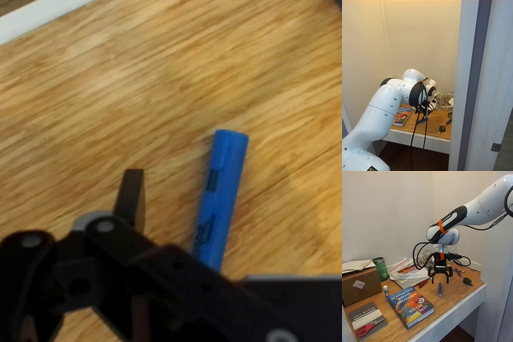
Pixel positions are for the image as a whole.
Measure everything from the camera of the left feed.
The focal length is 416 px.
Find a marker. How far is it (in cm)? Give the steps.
Location: (221, 197)
Endpoints: (201, 196), (234, 203)
Size in the image = √((234 − 201)² + (203 − 196)²) = 34 px
Actual size ≈ 1.7 cm
Distance = focal length × actual size ÷ size in the image = 416 × 1.7 ÷ 34 = 20.8 cm
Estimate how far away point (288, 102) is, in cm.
23.6
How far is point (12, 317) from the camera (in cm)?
8.3
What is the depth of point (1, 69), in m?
0.213
